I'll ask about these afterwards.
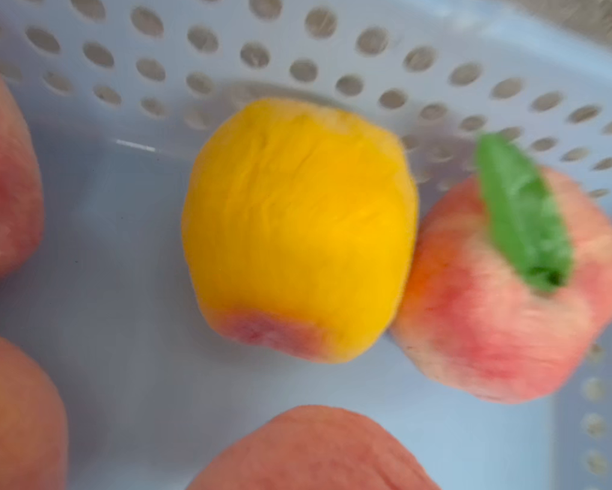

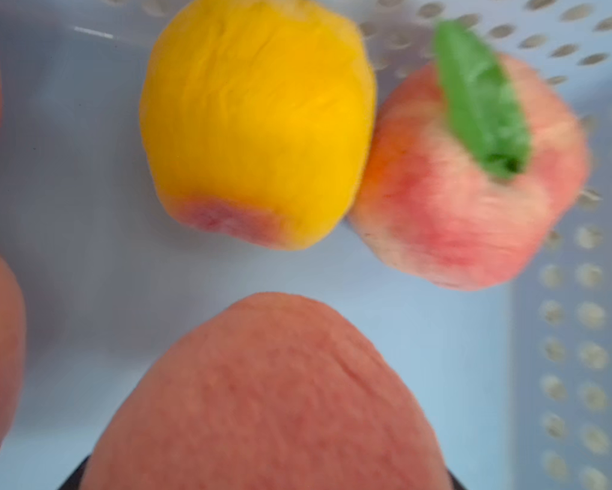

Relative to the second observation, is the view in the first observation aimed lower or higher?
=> higher
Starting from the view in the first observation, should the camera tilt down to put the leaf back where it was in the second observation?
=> yes
